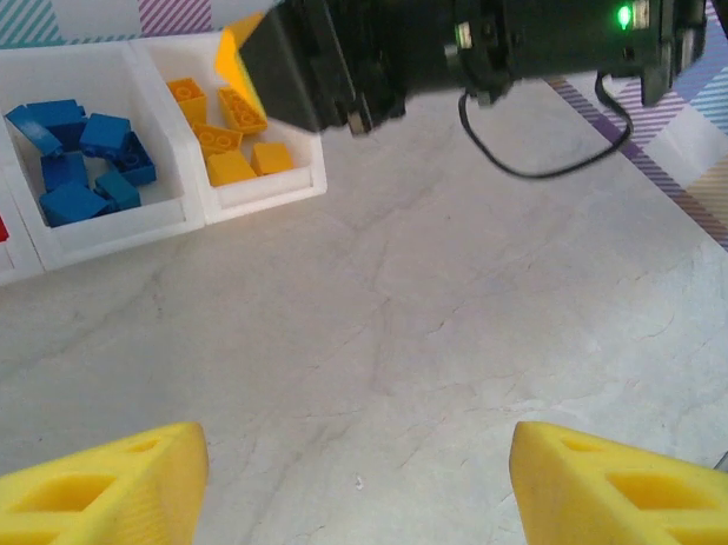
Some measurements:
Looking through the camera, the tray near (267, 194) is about 41 cm away.
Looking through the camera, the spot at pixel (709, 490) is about 6 cm away.
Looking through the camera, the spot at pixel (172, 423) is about 32 cm away.
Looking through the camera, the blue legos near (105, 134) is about 39 cm away.
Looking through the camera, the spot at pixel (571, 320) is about 48 cm away.
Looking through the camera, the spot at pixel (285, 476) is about 32 cm away.
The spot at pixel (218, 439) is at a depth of 32 cm.
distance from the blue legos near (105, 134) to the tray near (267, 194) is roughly 15 cm
